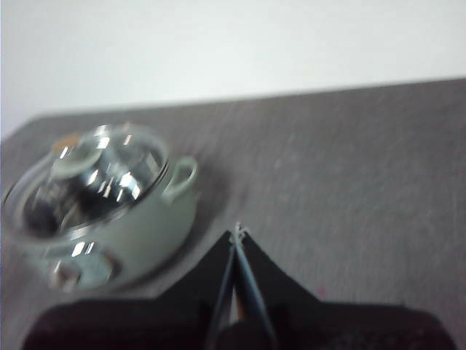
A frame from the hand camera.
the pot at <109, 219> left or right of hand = Left.
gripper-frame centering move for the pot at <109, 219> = Left 5.9 inches and down 4.5 inches.
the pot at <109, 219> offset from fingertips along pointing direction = 8.8 inches.
